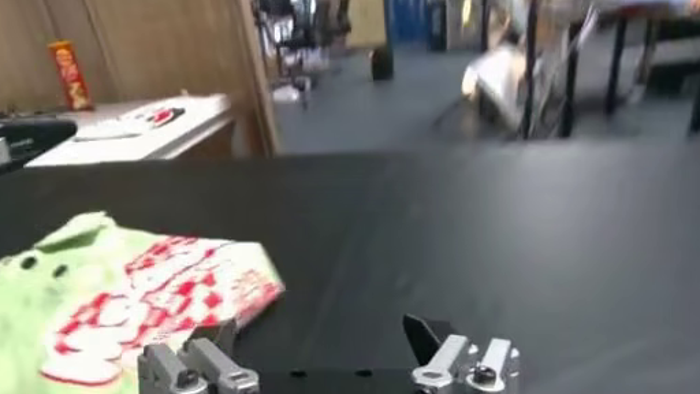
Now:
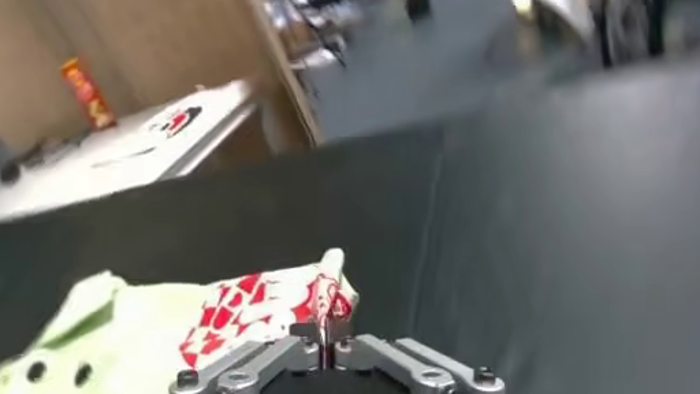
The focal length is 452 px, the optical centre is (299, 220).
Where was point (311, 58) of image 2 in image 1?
[278, 92]
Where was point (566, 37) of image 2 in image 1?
[498, 125]
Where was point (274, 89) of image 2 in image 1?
[249, 109]
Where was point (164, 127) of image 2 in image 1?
[149, 119]
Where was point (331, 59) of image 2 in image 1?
[295, 98]
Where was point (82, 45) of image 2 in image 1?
[68, 33]
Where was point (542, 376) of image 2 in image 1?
[415, 286]
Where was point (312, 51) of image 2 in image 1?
[281, 86]
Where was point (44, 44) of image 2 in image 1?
[30, 19]
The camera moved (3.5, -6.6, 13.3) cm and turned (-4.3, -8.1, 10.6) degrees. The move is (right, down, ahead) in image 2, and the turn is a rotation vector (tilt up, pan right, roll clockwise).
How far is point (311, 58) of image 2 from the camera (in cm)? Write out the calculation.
Match in image 1: (278, 92)
Lens distortion: small
Without the rotation = (278, 92) rotated by (4.3, 8.1, -10.6) degrees = (315, 55)
Parallax in x = 315 − 311 = 4 px, too small to triangulate
Estimated depth ≈ 474.7 cm
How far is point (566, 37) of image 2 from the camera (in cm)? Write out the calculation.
Match in image 1: (498, 125)
Lens distortion: small
Without the rotation = (498, 125) rotated by (4.3, 8.1, -10.6) degrees = (558, 35)
Parallax in x = 558 − 566 = -8 px, too small to triangulate
Estimated depth ≈ 260.7 cm
